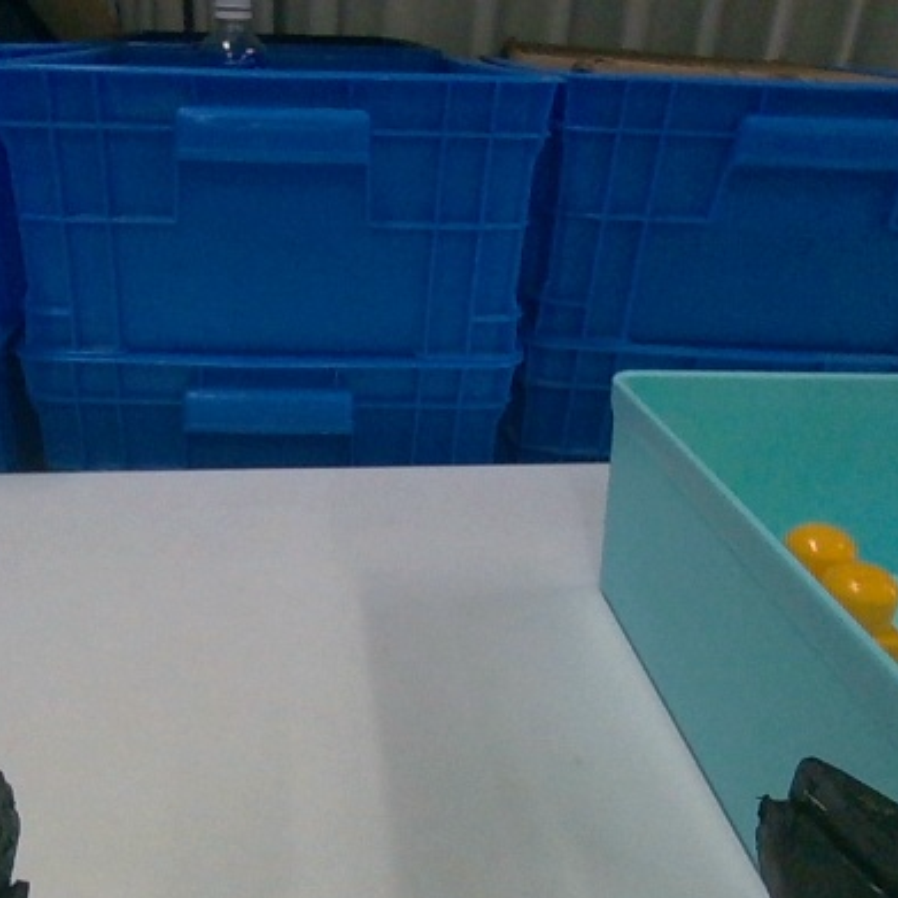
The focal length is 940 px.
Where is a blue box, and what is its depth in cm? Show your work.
Position in the image: (324, 200)
Edge pixels: (16, 199), (526, 201)
Apparent size = √((526 - 16)² + (201 - 199)²) = 510 px
Real size ≈ 28.4 cm
Depth = focal length · real size / apparent size = 940 · 28.4 / 510 = 52.3 cm
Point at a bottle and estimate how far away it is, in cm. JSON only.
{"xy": [233, 44], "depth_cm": 76.2}
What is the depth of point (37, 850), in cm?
29.5
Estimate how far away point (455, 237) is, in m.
0.532
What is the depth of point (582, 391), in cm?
61.3
